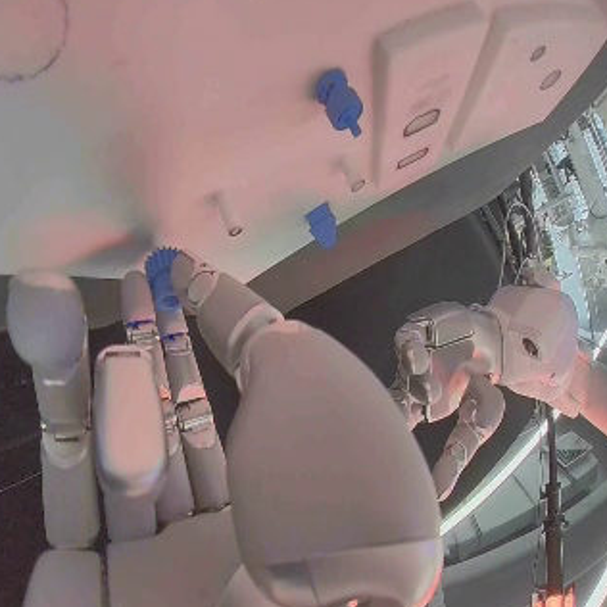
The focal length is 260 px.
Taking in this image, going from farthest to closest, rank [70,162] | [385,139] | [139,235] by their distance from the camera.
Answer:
[385,139]
[139,235]
[70,162]

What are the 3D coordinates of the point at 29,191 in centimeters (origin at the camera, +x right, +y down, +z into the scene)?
(-8.7, -3.6, 5.2)

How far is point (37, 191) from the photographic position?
5.5cm

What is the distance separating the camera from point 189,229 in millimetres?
138

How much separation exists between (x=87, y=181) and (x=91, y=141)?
0.64 inches

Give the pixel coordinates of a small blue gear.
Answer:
(164, 264)

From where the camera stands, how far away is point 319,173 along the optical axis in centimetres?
16.0

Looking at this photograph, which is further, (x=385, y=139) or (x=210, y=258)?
(x=210, y=258)

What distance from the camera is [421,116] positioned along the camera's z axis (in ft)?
0.431

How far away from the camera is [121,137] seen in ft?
0.216

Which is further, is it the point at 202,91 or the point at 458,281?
the point at 458,281

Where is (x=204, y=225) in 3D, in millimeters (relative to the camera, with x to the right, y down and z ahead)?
(-57, -38, 145)

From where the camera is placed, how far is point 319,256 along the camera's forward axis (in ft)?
1.126

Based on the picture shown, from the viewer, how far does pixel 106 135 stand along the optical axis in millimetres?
61

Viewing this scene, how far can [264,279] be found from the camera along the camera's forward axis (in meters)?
0.315

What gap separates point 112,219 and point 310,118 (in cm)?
9.6

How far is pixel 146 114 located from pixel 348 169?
0.388 ft

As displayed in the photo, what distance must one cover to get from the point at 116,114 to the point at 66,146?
0.059ft
